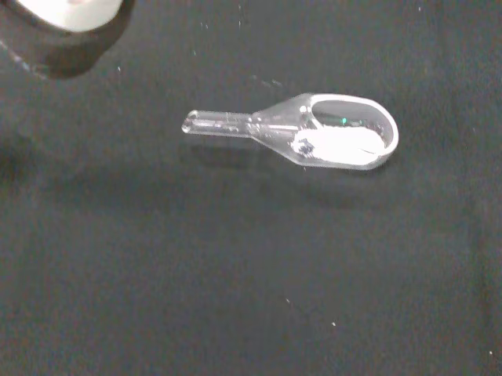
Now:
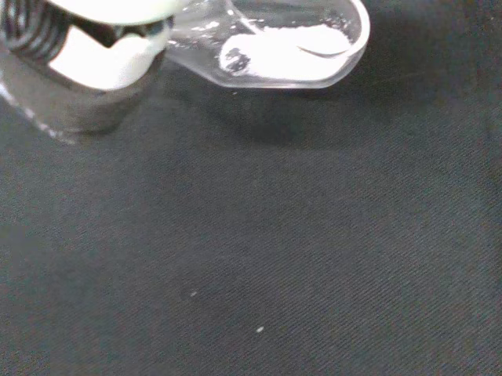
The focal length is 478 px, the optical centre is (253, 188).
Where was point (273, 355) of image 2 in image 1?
[343, 342]
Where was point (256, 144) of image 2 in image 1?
[321, 204]
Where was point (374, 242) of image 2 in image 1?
[403, 273]
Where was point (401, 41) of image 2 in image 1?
[415, 140]
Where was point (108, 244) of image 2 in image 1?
[227, 268]
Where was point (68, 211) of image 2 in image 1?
[197, 244]
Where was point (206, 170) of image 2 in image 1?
[289, 220]
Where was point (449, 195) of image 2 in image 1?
[449, 245]
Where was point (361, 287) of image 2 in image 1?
[397, 302]
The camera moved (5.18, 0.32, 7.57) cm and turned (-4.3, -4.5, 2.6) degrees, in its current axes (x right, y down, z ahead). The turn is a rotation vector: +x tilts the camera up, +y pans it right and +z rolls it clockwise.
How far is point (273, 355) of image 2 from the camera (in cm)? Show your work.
In image 1: (343, 342)
Lens distortion: small
Without the rotation = (343, 342) rotated by (4.3, 4.5, -2.6) degrees = (386, 301)
Parallax in x = 386 − 273 = 113 px
Pixels from centre = 386 − 253 = 133 px
Depth = (focal length × move right − pixels from centre × move ahead) ÷ parallax = (478 × 5.18 − 133 × 7.57) ÷ 113 = (2476.04 − 1006.81) ÷ 113 = 1469.23 ÷ 113 = 13.0 cm
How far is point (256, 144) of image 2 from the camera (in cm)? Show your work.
In image 1: (321, 204)
Lens distortion: small
Without the rotation = (321, 204) rotated by (4.3, 4.5, -2.6) degrees = (360, 164)
Parallax in x = 360 − 256 = 104 px
Pixels from centre = 360 − 253 = 107 px
Depth = (focal length × move right − pixels from centre × move ahead) ÷ parallax = (478 × 5.18 − 107 × 7.57) ÷ 104 = (2476.04 − 809.99) ÷ 104 = 1666.05 ÷ 104 = 16.0 cm
